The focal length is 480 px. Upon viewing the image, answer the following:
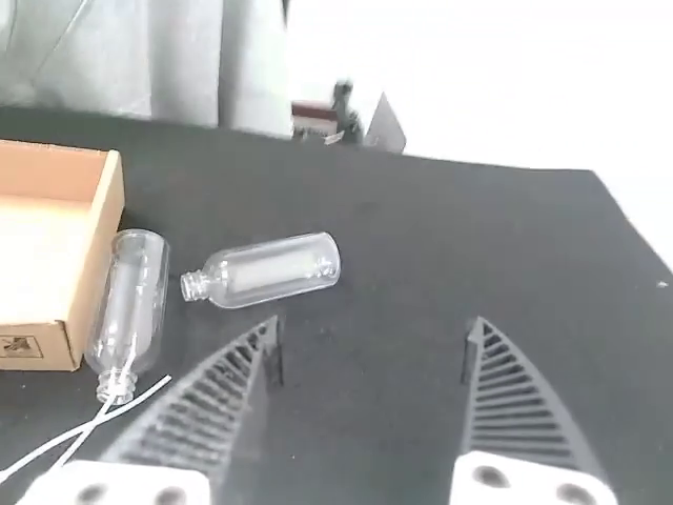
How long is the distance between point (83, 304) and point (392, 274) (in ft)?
0.72

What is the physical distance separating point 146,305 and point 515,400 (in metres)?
0.27

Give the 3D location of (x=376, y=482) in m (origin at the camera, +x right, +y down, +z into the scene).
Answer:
(0.026, 0.134, 0.272)

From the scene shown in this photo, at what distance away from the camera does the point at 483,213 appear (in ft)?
1.51

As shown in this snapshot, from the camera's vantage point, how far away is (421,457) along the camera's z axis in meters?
0.29

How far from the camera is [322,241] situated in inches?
14.64

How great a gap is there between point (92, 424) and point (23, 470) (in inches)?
1.43

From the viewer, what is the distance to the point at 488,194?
48.3 cm

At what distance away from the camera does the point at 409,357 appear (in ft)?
1.09

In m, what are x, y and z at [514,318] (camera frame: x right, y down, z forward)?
(0.145, 0.057, 0.379)

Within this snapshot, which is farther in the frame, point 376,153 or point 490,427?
point 376,153

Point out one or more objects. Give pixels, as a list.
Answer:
- uncapped bottle [264,269]

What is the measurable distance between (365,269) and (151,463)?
306 millimetres

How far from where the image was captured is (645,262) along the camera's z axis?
0.46 meters

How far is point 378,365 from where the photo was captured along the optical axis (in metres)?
0.32

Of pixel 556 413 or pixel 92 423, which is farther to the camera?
pixel 92 423

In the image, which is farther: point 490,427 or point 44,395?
point 44,395

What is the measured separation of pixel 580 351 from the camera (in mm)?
369
